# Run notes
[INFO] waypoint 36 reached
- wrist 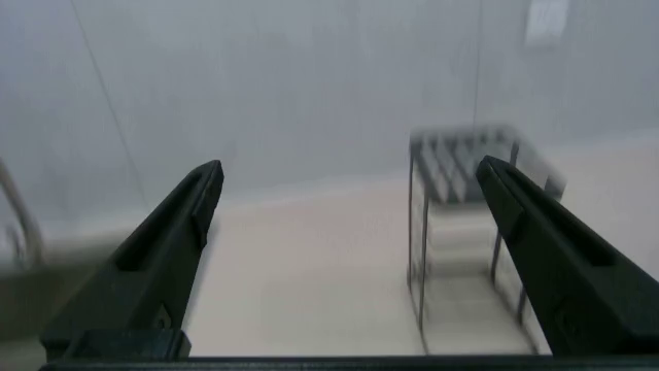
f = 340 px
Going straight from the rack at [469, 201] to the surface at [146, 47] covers 655 millimeters.
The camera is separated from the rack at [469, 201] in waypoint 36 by 341 millimeters.
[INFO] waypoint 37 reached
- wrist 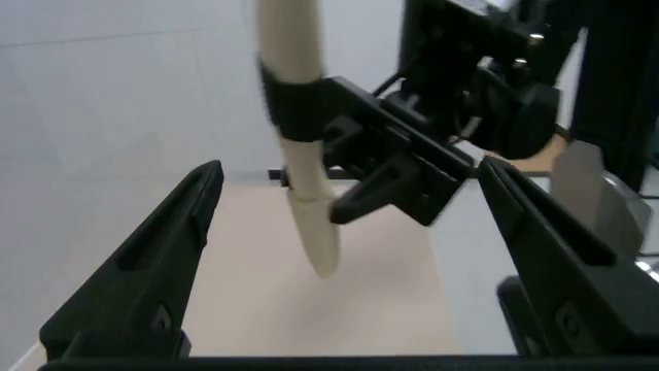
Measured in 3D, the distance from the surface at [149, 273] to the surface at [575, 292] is 99 millimeters.
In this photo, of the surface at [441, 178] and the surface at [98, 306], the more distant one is the surface at [441, 178].
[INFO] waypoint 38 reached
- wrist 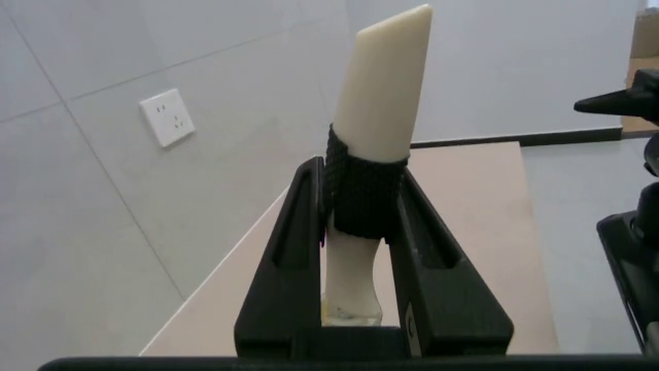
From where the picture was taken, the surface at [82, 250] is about 420 millimeters away.
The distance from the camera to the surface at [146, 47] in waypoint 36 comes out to 653 millimeters.
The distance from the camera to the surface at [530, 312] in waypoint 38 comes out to 446 millimeters.
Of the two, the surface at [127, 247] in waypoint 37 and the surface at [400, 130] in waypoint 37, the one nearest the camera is the surface at [127, 247] in waypoint 37.
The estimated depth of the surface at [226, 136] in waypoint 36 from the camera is 720 millimeters.
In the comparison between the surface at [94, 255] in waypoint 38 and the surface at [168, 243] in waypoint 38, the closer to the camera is the surface at [94, 255] in waypoint 38.
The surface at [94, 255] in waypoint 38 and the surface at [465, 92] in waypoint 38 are 2074 millimeters apart.
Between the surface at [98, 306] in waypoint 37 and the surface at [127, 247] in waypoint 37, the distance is 18 millimeters.
